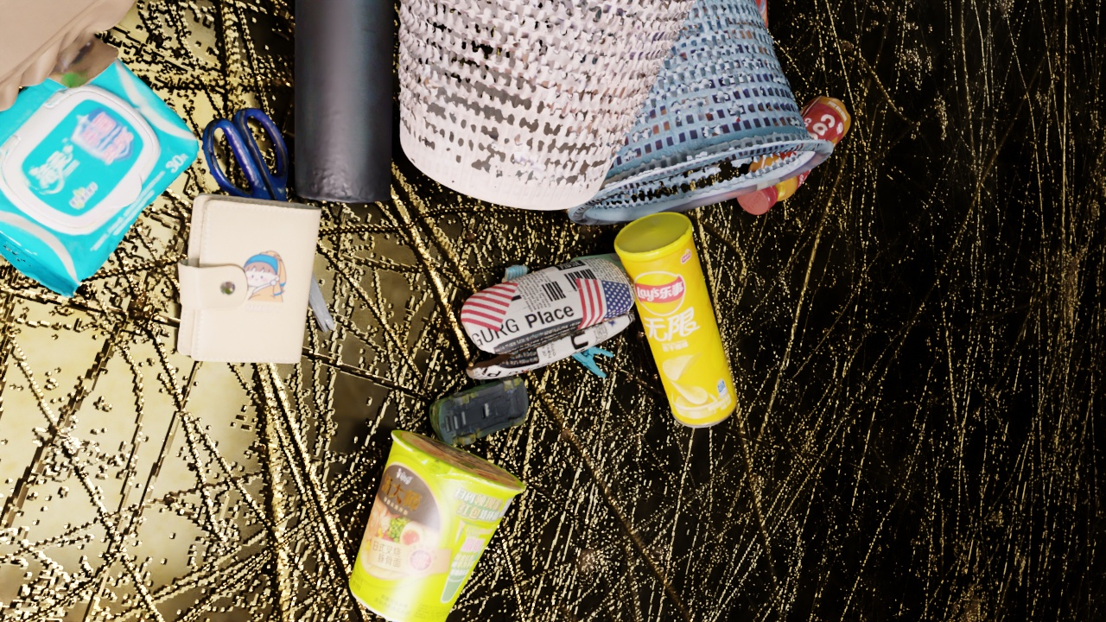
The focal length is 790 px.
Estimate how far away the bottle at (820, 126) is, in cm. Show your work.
Opposite edges: (841, 102), (745, 211)
True span across the line of sight ≈ 16.3 cm
Apparent span = √((841 - 745)² + (211 - 102)²) = 145 px
Depth = focal length × true span / apparent span = 790 × 16.3 / 145 = 88.8 cm
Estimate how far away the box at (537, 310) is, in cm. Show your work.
Opposite edges: (460, 316), (633, 317)
True span across the line of sight ≈ 14.9 cm
Apparent span = √((633 - 460)² + (317 - 316)²) = 173 px
Depth = focal length × true span / apparent span = 790 × 14.9 / 173 = 68.0 cm
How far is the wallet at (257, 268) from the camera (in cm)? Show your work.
Opposite edges: (246, 197), (246, 362)
True span across the line of sight ≈ 11.3 cm
Apparent span = 362 - 197 = 165 px
Depth = focal length × true span / apparent span = 790 × 11.3 / 165 = 54.1 cm
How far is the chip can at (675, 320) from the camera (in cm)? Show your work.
Opposite edges: (647, 215), (716, 424)
True span across the line of sight ≈ 21.2 cm
Apparent span = √((716 - 647)² + (424 - 215)²) = 220 px
Depth = focal length × true span / apparent span = 790 × 21.2 / 220 = 76.1 cm
